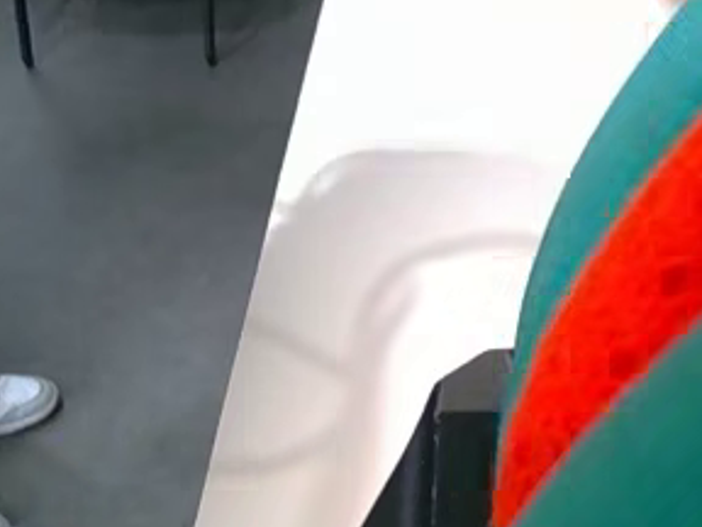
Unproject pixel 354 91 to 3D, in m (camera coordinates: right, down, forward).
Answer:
(0.003, -0.091, 0.518)

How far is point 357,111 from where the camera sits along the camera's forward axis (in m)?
0.502

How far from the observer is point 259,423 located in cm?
34.5

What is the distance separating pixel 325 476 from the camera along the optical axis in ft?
1.065

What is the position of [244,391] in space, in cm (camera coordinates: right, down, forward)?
(-3.8, 4.7, 35.7)

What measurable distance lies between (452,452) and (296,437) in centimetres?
27.6

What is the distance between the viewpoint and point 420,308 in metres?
0.381

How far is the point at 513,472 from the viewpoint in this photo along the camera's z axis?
6.2cm

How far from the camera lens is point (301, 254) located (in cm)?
41.3

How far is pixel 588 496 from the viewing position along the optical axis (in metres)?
0.054

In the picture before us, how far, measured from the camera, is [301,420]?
343 mm

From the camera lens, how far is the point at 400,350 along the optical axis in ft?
1.194

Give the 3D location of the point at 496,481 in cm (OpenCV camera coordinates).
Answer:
(1.0, 1.5, 6.5)
